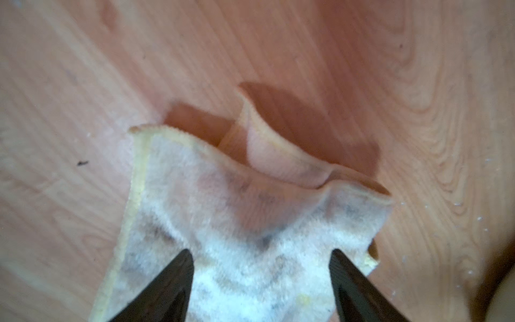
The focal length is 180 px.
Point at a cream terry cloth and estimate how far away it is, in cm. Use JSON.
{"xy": [249, 202], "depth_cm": 10.9}
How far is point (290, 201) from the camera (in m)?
0.113
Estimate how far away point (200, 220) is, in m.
0.106
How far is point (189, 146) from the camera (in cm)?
9.7
